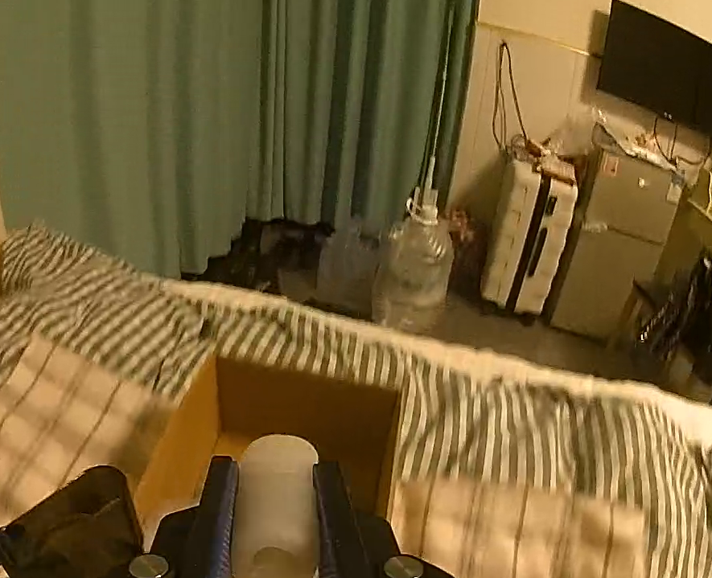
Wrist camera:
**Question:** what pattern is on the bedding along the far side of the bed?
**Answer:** It has dark and light stripes.

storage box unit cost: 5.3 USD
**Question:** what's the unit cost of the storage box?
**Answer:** 5.3 USD

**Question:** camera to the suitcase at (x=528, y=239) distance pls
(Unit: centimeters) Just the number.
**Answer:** 190.1

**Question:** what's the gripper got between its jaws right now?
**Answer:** A whitish, rounded cylindrical object that looks like a bottle or tube.

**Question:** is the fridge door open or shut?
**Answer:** shut

